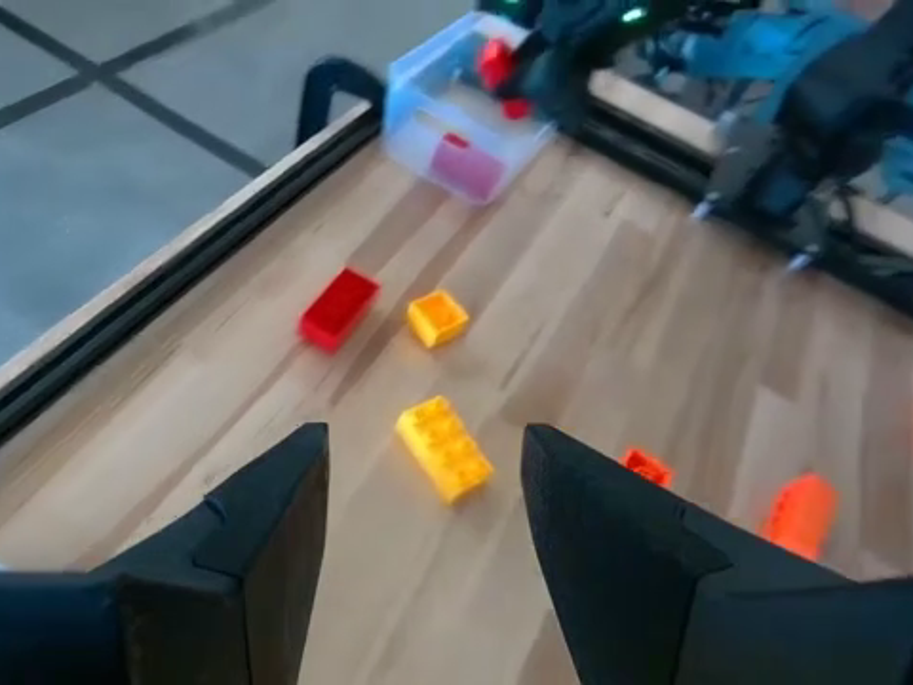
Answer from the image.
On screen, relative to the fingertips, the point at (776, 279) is higher.
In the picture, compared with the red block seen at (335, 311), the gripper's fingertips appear lower.
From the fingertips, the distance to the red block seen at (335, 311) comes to 0.339 metres.
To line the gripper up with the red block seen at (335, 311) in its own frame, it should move 0.043 metres to the left and 0.071 metres down.
